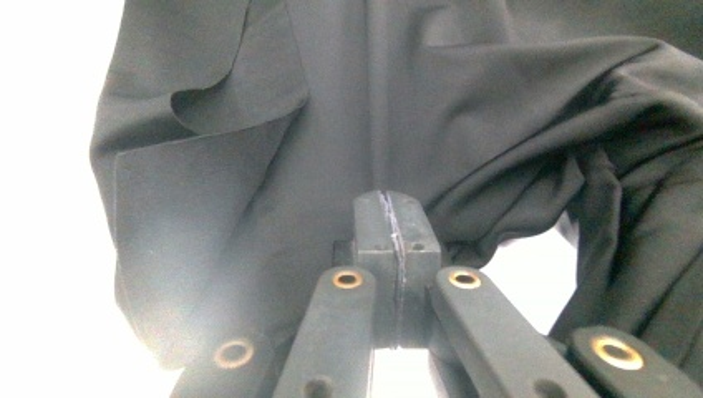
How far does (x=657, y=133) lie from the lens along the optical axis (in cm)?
11.9

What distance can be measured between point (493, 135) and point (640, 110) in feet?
0.149

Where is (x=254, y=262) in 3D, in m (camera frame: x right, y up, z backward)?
(-0.032, -0.021, -0.120)

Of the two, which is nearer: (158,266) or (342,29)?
(158,266)

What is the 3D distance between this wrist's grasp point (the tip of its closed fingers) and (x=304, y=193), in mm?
31

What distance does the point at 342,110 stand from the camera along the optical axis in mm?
143

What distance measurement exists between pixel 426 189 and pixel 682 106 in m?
0.083

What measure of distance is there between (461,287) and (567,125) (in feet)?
0.305

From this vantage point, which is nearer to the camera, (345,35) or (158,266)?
(158,266)

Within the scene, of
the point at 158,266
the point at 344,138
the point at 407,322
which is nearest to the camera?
the point at 407,322

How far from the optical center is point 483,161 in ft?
0.419

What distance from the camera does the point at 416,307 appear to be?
77mm

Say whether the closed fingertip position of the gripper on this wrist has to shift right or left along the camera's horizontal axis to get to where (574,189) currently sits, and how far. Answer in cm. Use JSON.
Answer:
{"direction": "right", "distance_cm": 6.8}

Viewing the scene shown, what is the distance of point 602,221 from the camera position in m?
0.113

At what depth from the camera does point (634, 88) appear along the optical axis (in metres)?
0.125

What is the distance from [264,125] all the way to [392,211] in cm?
6.9

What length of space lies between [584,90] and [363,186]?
0.292ft

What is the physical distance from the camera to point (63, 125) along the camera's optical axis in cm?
14.7

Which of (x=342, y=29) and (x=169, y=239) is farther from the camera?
(x=342, y=29)

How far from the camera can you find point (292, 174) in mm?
133

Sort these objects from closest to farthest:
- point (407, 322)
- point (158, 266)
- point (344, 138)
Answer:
point (407, 322) → point (158, 266) → point (344, 138)

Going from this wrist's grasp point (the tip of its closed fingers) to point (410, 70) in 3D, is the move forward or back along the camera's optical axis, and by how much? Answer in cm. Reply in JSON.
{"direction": "forward", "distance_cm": 3.4}

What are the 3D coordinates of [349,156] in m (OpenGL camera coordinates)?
(-0.001, 0.016, -0.136)

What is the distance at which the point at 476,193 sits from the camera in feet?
0.416

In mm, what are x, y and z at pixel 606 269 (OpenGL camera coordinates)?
(75, -21, -104)

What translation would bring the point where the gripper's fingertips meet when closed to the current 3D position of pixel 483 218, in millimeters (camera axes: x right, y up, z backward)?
(37, 0, -12)

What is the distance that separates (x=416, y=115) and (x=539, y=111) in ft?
0.146
